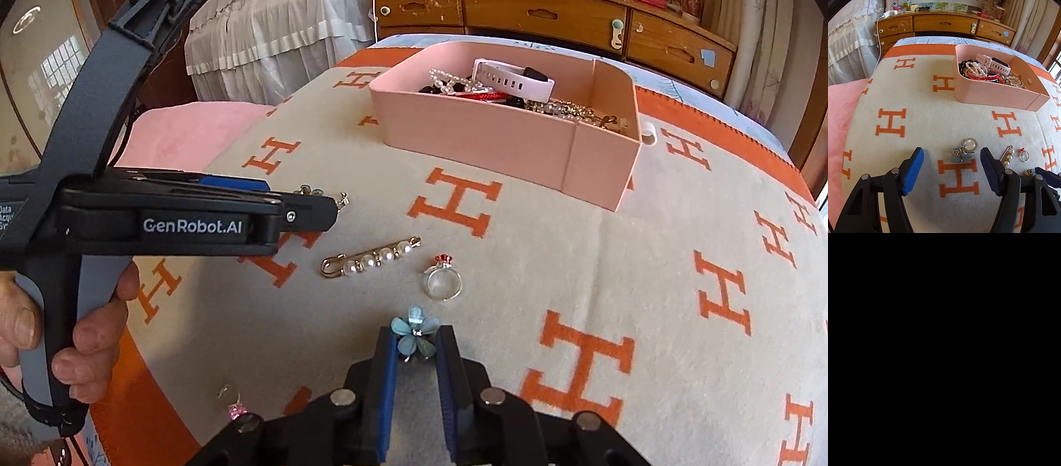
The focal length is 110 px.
the spot at 1014,152 depth estimate = 126 millimeters
the pearl safety pin at 1008,156 vs the spot at 937,66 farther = the spot at 937,66
distance the pearl safety pin at 1008,156 to the round pearl brooch at 969,145 = 56 millimeters
farther object (the round pearl brooch at 969,145 | the spot at 1014,179) = the round pearl brooch at 969,145
true distance the spot at 1014,152 to the spot at 968,141 = 72 millimeters
viewer distance to the spot at 954,138 = 135 millimeters
